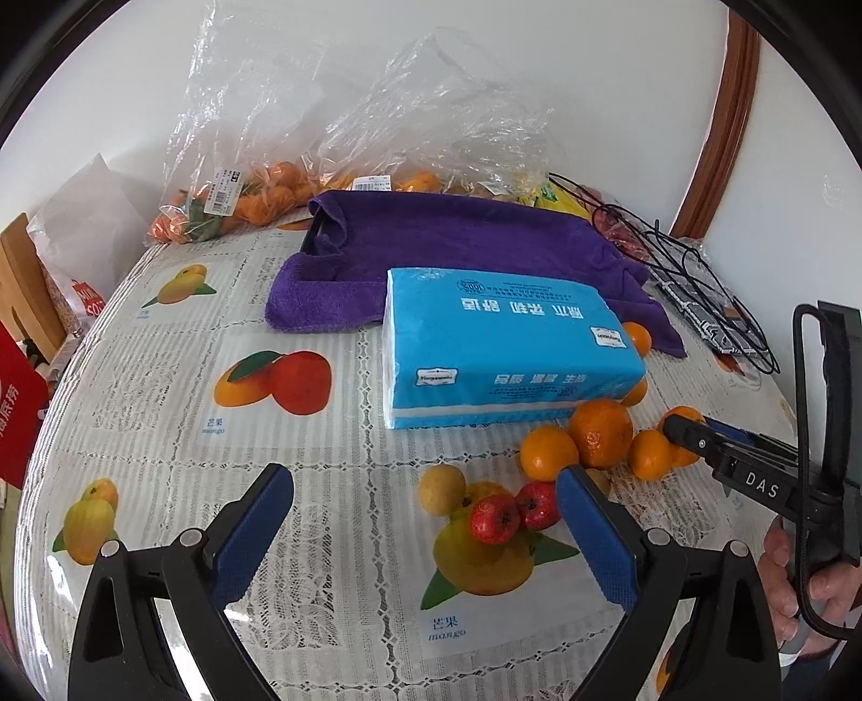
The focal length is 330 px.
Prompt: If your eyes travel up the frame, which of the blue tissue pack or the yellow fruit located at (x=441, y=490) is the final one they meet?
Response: the blue tissue pack

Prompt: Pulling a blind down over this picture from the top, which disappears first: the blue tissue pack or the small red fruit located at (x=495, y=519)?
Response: the blue tissue pack

